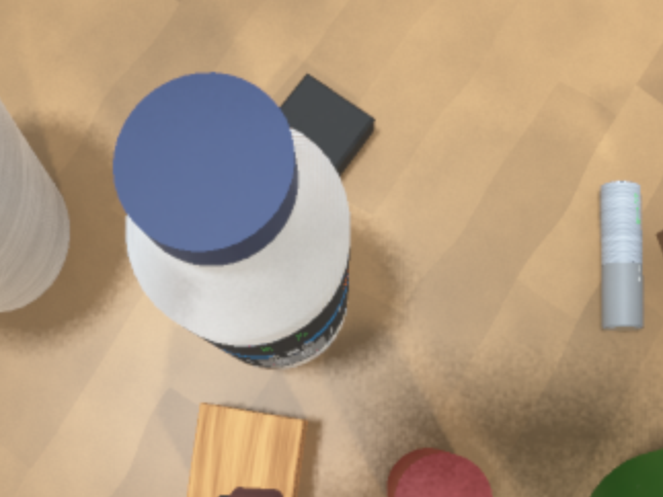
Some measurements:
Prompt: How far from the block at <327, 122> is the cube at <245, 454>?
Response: Around 11.0 cm.

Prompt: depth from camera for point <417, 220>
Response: It's roughly 28.7 cm from the lens.

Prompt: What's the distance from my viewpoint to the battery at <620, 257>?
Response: About 26.9 cm.

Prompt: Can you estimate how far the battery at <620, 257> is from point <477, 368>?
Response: Estimated: 6.0 cm.

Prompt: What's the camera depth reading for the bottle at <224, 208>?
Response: Roughly 13.4 cm from the viewpoint.

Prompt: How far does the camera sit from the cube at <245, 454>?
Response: Depth: 24.2 cm.

